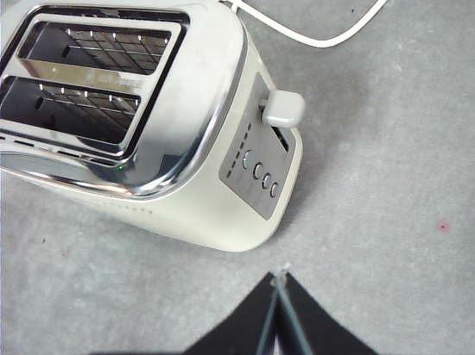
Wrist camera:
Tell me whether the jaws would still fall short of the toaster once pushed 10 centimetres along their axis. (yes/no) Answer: Yes.
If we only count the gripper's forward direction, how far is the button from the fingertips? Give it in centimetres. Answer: 20.9
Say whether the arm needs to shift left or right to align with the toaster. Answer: left
